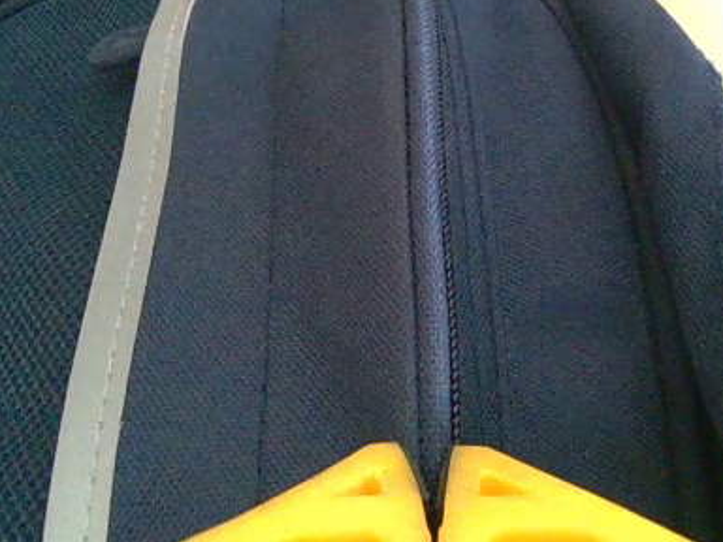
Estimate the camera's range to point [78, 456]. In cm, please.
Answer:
Estimated at 12.7 cm.
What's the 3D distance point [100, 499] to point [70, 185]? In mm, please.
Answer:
Around 68 mm, point to point.
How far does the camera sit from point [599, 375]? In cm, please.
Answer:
Maybe 12.7 cm.
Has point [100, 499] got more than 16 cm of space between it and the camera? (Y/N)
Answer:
N.
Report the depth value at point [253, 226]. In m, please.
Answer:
0.139 m.
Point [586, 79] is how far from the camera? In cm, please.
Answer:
14.9 cm or so.
